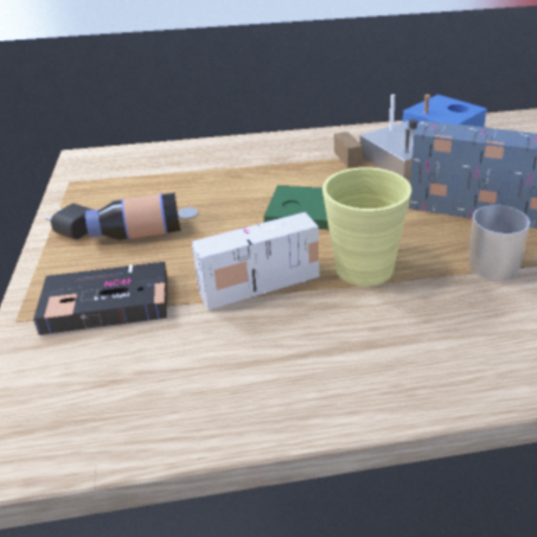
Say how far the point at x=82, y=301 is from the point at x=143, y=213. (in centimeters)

13.1

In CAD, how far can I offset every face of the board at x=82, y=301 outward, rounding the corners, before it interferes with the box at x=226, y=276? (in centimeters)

3.1

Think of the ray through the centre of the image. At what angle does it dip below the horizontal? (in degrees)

36

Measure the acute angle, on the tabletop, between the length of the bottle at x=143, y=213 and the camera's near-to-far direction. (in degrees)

81

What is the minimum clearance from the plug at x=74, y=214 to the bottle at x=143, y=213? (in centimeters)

0.6

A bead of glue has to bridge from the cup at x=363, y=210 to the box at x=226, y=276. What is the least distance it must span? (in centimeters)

1.1

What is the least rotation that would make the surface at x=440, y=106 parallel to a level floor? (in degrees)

1

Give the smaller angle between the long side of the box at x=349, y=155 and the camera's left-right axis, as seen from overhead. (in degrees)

74

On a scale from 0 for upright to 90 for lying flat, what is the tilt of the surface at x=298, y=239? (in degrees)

1

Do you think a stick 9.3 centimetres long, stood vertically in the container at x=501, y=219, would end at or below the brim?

No

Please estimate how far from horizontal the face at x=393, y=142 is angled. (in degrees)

0

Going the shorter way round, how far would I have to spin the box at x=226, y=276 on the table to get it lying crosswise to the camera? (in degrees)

22

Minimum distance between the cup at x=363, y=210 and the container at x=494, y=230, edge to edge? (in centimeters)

6.8

